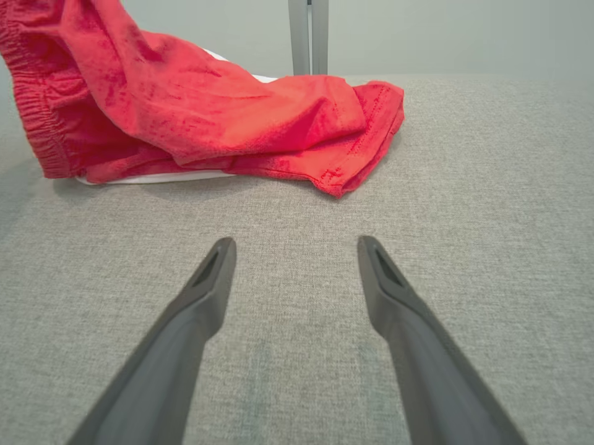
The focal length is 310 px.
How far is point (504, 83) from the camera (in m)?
0.324
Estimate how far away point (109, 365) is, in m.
0.146
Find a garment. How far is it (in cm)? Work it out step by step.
Location: (198, 105)
Edges: (12, 87), (403, 107)
Size in pixels = √((403 - 12)² + (107 - 87)²) = 392 px
Real size ≈ 26.3 cm
Depth = focal length · real size / size in pixels = 310 · 26.3 / 392 = 20.8 cm
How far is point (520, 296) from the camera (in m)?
0.151
